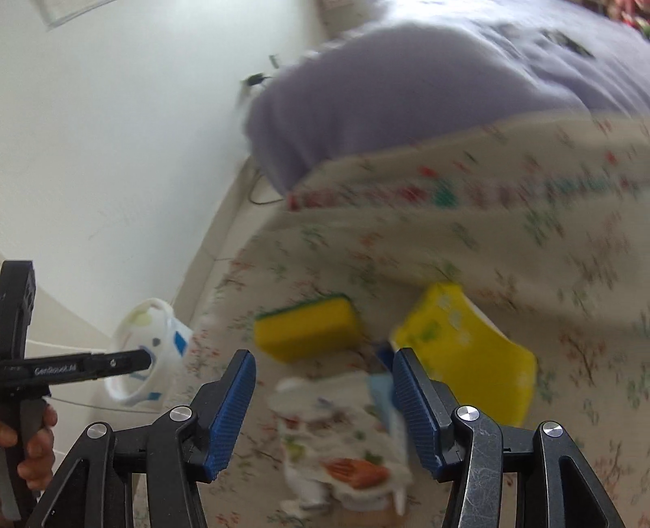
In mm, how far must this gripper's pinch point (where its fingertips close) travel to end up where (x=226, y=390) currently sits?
63

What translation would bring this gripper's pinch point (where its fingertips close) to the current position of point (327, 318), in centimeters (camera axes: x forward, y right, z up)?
(6.7, 0.0, -0.1)

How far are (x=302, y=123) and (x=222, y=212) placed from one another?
2.712ft

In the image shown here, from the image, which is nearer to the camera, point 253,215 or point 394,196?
point 394,196

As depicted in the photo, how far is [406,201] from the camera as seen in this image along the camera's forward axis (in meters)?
0.168

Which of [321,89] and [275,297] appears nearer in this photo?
[321,89]

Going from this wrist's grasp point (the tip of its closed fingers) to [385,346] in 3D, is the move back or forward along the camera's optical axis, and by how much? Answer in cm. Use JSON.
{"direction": "forward", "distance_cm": 7.2}

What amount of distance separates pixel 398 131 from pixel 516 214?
0.096 metres

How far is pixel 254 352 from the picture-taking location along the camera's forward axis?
0.878 feet

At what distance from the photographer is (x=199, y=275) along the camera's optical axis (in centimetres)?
81.1

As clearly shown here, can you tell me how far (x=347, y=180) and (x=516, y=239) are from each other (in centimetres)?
13.1

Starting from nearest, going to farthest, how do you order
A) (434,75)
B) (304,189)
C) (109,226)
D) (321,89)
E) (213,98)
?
(434,75) → (321,89) → (304,189) → (109,226) → (213,98)

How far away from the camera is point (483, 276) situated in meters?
0.158

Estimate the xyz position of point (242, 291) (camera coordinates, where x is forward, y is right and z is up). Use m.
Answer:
(0.323, -0.108, -0.027)

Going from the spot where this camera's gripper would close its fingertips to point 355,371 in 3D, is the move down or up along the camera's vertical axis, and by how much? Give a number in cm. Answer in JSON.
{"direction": "down", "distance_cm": 5.5}

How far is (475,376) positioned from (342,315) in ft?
0.357

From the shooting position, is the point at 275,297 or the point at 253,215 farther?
the point at 253,215

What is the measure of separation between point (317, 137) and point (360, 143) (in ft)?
0.144

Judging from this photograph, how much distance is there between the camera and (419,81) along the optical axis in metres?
0.130

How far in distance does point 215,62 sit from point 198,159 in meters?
0.528

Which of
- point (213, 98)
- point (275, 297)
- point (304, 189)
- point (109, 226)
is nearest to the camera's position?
point (304, 189)

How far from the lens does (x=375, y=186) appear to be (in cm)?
17.6

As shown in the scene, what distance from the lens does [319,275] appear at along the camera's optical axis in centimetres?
27.6

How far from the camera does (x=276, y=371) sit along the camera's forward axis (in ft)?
0.812

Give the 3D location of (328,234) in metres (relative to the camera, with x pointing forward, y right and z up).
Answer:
(0.224, 0.003, 0.031)

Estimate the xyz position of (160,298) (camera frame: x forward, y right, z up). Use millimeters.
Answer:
(656, -497, -85)

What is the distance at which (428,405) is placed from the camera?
6.9 centimetres
